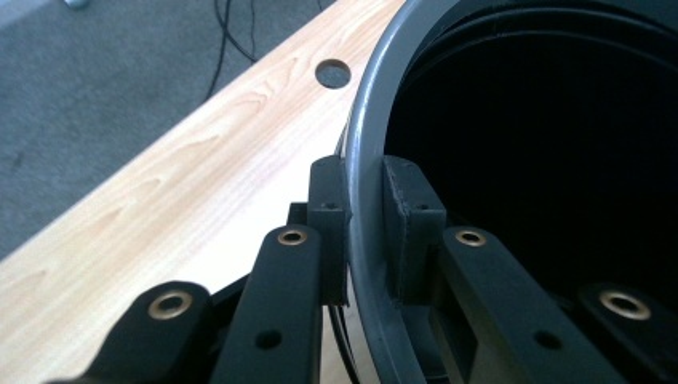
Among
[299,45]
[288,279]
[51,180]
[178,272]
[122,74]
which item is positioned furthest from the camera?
[122,74]

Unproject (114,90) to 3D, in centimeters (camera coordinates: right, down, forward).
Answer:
(-74.3, -33.6, 114.0)

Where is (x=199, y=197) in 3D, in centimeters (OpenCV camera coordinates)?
(-16.2, 0.7, 40.2)

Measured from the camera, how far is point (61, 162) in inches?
41.04

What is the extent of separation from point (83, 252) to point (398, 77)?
40.2cm

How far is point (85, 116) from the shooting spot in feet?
3.612

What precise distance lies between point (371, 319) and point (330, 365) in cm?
30.4

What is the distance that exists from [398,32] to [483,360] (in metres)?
0.105

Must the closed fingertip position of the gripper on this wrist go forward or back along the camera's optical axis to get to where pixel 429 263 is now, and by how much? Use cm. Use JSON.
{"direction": "back", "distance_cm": 2.9}

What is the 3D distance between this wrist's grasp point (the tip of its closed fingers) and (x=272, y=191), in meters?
0.314

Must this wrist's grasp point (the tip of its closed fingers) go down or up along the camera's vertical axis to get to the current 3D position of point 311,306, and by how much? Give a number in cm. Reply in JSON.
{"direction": "down", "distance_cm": 1.7}

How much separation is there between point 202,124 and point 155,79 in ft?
2.989

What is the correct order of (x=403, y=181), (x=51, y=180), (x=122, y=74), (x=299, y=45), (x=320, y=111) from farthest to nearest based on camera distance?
(x=122, y=74) → (x=51, y=180) → (x=299, y=45) → (x=320, y=111) → (x=403, y=181)

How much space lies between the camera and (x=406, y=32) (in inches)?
4.79

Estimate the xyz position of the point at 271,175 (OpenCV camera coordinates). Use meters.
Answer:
(-0.082, -0.020, 0.419)

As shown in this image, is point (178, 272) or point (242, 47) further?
point (242, 47)

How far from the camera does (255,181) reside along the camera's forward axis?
1.360ft

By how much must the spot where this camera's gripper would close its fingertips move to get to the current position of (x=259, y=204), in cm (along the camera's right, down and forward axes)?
(-10.2, 1.2, 29.4)

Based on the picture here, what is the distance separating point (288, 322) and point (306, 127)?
1.332 feet

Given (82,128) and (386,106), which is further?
(82,128)

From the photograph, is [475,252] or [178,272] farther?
[178,272]

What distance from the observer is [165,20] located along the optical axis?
125.5 cm

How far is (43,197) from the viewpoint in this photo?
100.3 cm

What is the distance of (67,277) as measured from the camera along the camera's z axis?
1.183 ft

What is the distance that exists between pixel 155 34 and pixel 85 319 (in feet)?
3.897

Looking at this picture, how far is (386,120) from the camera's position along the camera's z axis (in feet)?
0.360

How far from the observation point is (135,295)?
1.185ft
